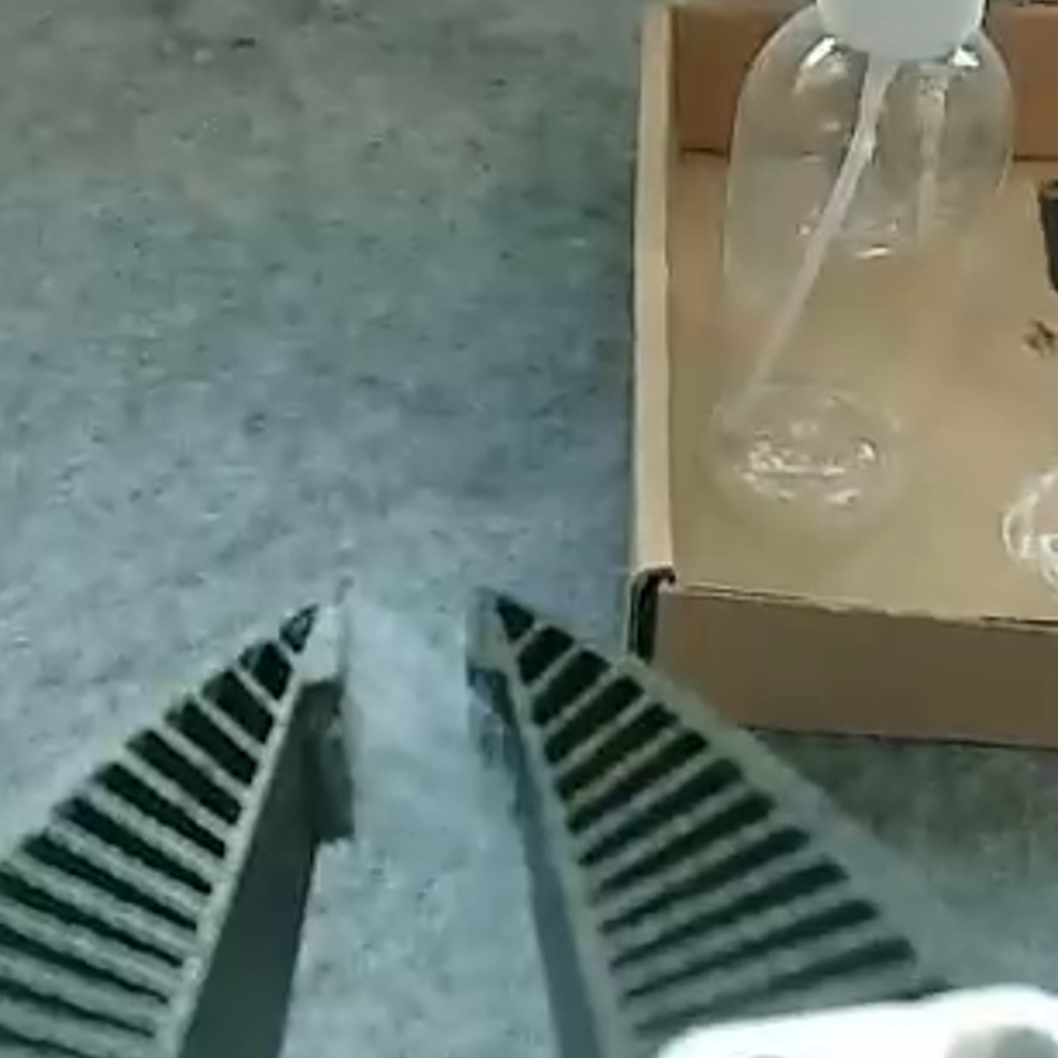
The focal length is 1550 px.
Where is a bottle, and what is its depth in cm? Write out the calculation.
Position in the image: (870, 156)
Edge pixels: (747, 72), (1009, 160)
Span in pixels = sqrt((1009 - 747)^2 + (160 - 72)^2) = 276 px
Real span ≈ 4.1 cm
Depth = focal length * real span / span in pixels = 1550 * 4.1 / 276 = 23.0 cm
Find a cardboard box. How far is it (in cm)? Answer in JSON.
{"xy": [994, 663], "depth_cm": 23.1}
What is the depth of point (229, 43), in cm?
38.8
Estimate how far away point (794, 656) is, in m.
0.237
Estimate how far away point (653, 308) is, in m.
0.266
